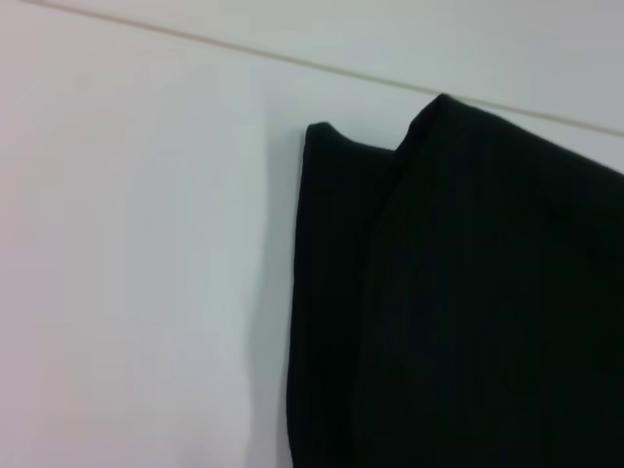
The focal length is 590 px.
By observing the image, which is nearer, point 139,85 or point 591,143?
point 139,85

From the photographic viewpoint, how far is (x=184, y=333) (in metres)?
0.214

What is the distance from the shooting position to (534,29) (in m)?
0.410

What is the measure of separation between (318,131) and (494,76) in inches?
5.57

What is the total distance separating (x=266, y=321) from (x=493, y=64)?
0.241m

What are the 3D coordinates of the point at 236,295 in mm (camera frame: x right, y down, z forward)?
(-27, 22, 228)

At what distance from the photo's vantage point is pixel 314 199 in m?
0.267

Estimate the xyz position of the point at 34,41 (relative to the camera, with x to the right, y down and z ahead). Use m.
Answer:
(-0.118, -0.086, 0.261)

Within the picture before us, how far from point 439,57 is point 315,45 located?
8.2cm

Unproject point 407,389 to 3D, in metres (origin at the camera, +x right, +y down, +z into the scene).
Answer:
(0.040, 0.059, 0.233)

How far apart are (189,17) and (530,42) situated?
0.759ft

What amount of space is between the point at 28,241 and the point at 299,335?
0.104 metres

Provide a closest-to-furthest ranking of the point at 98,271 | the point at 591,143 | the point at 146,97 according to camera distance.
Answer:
the point at 98,271, the point at 146,97, the point at 591,143

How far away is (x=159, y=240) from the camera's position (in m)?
0.230

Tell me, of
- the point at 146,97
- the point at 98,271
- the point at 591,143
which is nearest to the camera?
the point at 98,271

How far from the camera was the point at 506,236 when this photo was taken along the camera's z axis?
283 mm

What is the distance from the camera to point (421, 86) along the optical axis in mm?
336

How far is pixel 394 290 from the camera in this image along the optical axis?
25.2 centimetres

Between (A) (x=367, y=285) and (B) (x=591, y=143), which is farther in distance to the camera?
(B) (x=591, y=143)

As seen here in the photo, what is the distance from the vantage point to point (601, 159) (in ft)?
1.169

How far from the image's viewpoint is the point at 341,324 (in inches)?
9.42

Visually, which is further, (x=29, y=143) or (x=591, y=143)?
(x=591, y=143)

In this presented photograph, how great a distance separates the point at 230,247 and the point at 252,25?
0.137 m
